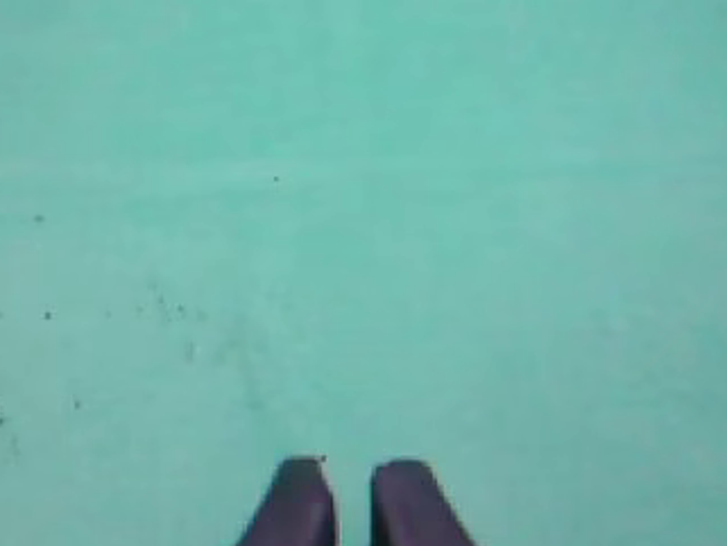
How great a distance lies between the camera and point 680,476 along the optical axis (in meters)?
0.29

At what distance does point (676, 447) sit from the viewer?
293 mm

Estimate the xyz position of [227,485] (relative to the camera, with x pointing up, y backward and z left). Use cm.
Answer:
(-5.7, -30.4, 3.7)

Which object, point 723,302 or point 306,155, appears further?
point 306,155

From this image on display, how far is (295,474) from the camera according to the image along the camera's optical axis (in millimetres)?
111

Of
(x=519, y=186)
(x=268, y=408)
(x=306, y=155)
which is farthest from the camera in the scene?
(x=306, y=155)

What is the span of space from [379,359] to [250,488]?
5.5 centimetres

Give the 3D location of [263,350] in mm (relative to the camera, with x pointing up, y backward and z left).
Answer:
(-23, -340, 30)

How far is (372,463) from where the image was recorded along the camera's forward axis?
11.92 inches

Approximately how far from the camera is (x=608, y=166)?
383mm

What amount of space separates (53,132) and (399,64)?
14.4 centimetres

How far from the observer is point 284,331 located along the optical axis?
0.34 m

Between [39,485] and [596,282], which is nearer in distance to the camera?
[39,485]

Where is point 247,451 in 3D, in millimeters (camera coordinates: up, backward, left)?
(-49, -311, 32)

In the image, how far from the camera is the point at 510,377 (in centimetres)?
31.8

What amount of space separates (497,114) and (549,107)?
20 mm

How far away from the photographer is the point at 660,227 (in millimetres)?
356

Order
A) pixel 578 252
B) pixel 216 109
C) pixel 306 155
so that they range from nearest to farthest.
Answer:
pixel 578 252, pixel 306 155, pixel 216 109

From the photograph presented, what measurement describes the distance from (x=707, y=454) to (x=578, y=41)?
0.681ft

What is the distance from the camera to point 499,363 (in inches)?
12.72

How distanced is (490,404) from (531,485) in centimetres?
3.0

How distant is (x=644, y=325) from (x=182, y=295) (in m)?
0.15

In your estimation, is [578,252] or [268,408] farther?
[578,252]
